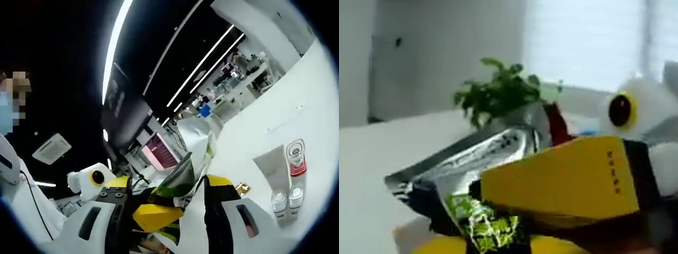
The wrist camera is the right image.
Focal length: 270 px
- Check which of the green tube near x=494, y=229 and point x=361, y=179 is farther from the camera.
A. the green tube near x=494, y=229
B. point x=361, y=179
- B
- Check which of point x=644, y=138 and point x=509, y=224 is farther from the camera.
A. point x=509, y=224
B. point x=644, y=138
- B
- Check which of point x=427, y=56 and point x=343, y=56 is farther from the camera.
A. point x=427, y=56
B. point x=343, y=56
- A
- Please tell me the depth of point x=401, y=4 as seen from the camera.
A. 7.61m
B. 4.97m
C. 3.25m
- C
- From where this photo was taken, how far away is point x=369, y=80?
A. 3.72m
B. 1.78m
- A
